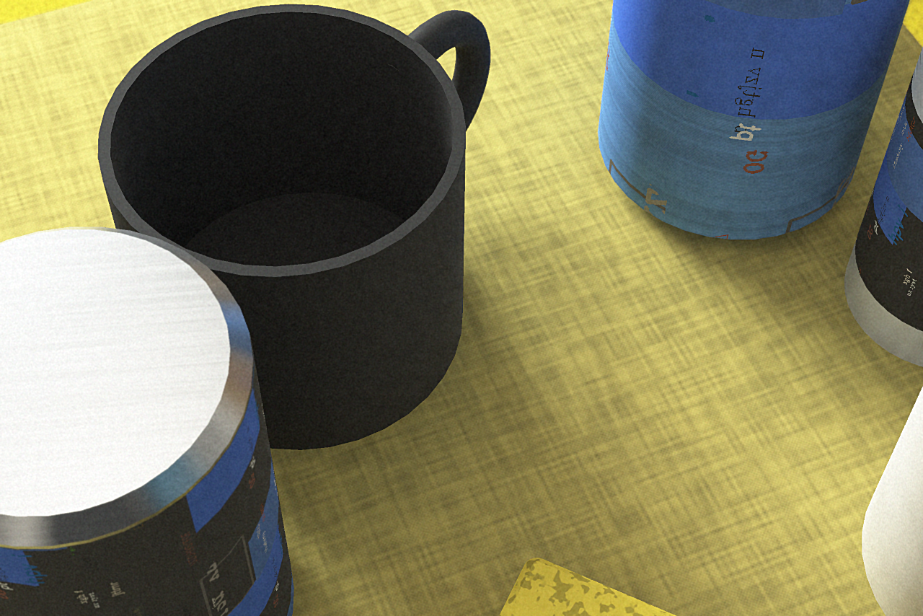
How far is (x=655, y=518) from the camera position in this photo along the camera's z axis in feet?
1.318

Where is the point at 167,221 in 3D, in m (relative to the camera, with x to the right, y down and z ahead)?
(-0.082, -0.024, 0.432)

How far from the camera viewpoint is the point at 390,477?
1.340 feet

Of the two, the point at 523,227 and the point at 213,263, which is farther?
the point at 523,227

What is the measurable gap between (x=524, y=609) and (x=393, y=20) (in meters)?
0.228

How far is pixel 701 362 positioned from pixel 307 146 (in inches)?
5.02

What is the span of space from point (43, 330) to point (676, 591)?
17.5 cm

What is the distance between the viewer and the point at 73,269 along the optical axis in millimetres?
310

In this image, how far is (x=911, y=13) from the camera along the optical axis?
1.782 m

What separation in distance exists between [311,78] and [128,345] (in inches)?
5.63

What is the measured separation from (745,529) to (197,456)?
0.556 feet

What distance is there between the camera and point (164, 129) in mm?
410

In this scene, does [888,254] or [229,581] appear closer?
[229,581]

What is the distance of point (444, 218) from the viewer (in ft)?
1.220

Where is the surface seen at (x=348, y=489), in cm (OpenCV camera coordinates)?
(-3.0, 4.8, 40.6)

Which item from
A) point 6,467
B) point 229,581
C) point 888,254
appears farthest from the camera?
point 888,254

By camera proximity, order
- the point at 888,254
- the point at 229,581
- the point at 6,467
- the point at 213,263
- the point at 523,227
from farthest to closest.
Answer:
the point at 523,227 > the point at 888,254 > the point at 213,263 > the point at 229,581 > the point at 6,467

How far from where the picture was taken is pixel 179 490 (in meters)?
0.284

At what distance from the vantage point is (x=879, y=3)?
1.260 feet

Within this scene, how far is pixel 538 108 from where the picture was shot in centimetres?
48.7

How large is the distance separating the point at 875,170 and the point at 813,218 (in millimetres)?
36

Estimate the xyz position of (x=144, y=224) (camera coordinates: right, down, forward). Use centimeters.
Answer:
(-7.4, -1.9, 36.0)

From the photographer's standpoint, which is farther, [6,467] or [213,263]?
[213,263]
